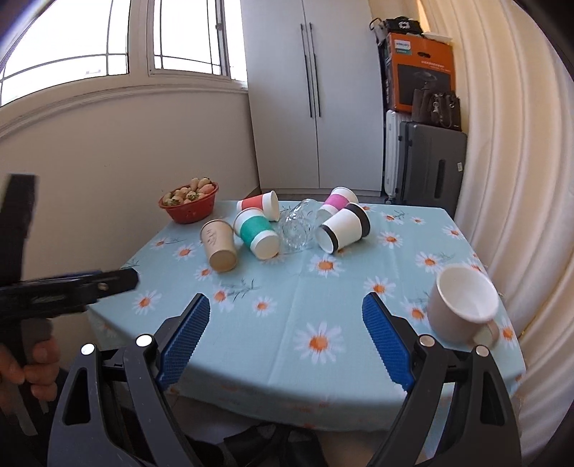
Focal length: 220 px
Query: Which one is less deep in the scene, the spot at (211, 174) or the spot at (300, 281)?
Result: spot at (300, 281)
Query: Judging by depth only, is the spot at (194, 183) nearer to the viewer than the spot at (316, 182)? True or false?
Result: true
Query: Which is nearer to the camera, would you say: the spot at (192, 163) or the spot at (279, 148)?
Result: spot at (192, 163)
